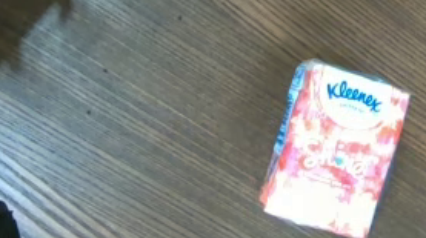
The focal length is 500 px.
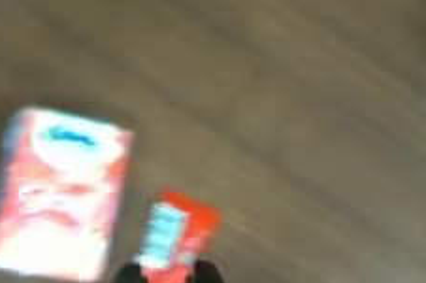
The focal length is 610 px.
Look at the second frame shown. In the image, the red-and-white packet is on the left.
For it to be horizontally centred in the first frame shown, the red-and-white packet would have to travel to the left.
